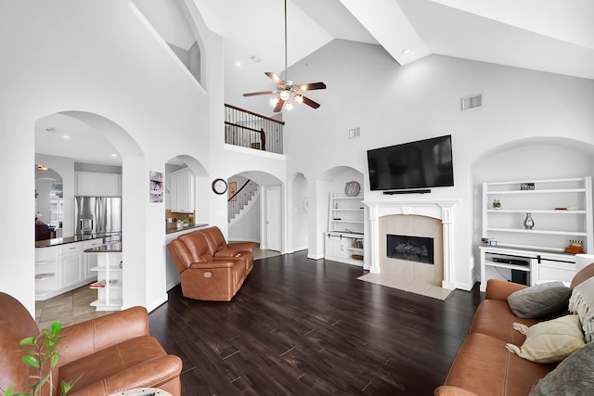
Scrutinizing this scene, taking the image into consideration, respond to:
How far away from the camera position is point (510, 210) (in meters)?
4.07

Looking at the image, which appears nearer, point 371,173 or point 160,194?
point 160,194

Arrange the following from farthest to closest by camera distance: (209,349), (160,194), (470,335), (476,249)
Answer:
(476,249) > (160,194) > (209,349) > (470,335)

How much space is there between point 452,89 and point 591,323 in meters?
4.01

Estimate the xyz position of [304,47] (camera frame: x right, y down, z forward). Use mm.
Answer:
(203, -3864, 6328)

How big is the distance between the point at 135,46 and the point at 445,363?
5010mm

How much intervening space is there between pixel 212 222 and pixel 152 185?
2.00m

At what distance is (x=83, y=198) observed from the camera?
719 cm

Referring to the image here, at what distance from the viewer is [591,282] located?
1.68 metres

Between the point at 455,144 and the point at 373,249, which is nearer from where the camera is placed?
the point at 455,144

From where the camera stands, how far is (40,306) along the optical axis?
11.8 feet

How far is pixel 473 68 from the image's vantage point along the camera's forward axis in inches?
160

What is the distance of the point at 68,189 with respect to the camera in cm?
685

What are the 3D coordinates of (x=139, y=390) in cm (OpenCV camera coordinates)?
(-78, 95, 122)

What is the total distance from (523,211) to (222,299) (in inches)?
193

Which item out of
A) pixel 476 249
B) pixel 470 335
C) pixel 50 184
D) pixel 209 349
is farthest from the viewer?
pixel 50 184

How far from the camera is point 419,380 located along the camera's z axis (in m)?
2.11

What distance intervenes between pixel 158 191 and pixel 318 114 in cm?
428

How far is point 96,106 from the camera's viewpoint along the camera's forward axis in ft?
8.57

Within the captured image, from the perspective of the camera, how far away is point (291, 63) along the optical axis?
704cm

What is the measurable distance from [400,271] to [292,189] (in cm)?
360

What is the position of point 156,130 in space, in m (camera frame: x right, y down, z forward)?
(-2.09, -1.01, 3.65)
